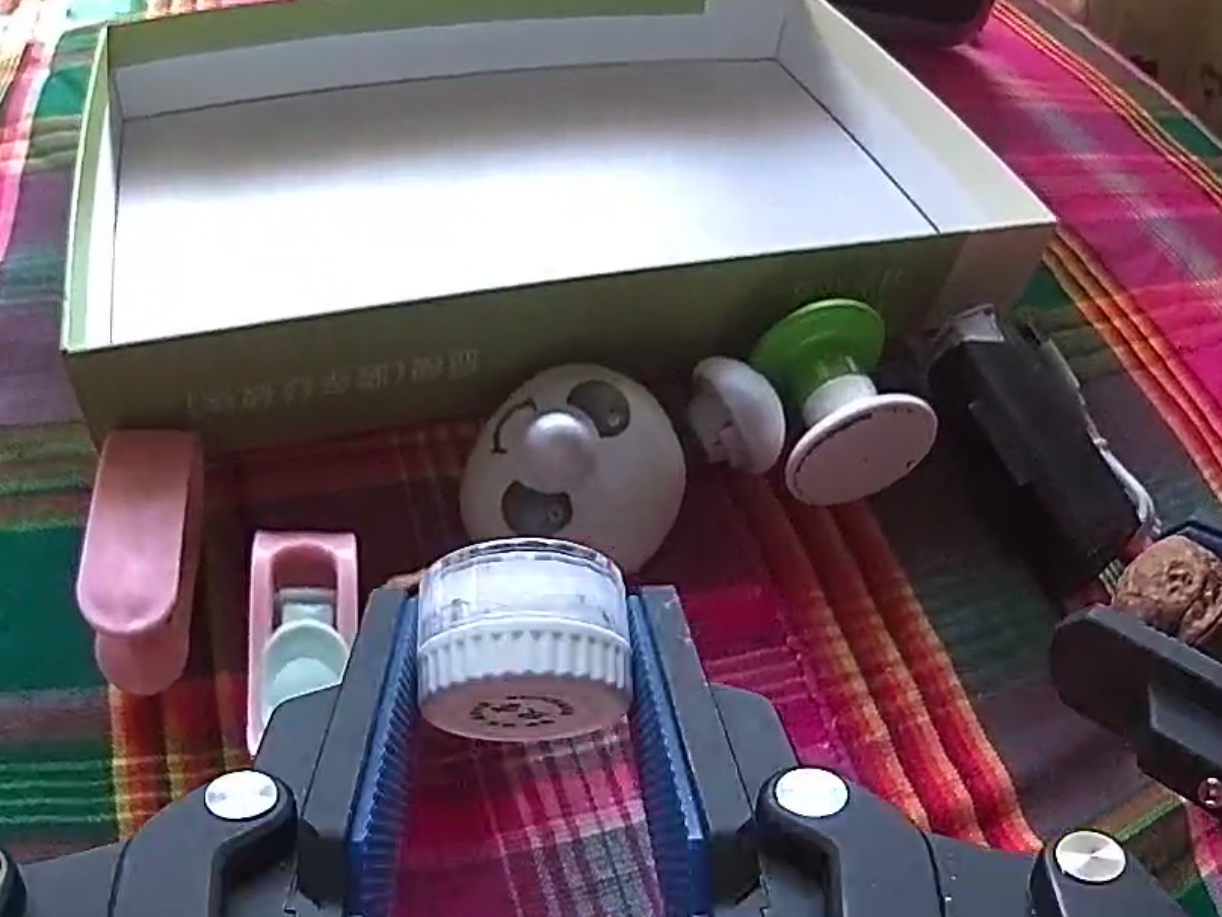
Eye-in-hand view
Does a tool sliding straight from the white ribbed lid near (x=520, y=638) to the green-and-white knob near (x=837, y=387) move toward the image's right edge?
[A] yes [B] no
[A]
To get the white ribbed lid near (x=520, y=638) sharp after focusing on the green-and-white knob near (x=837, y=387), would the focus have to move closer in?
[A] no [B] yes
[B]
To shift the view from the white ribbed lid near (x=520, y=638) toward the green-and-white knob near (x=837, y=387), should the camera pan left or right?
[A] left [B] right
[B]
